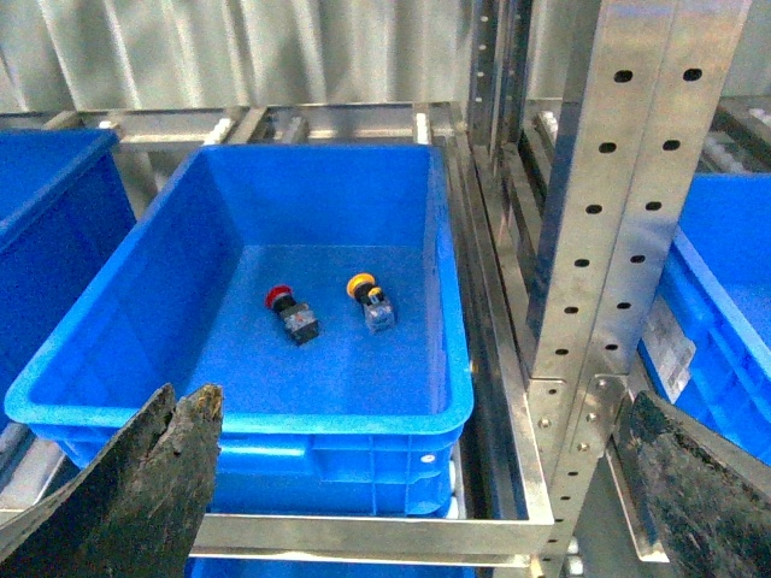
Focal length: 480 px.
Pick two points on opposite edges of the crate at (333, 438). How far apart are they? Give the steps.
Physical size ≈ 32.3 cm
Edges: (57, 330), (463, 330)
Apparent size = 463 - 57 = 406 px
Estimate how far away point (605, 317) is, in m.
0.40
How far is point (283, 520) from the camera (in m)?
0.41
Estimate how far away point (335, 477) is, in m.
0.37
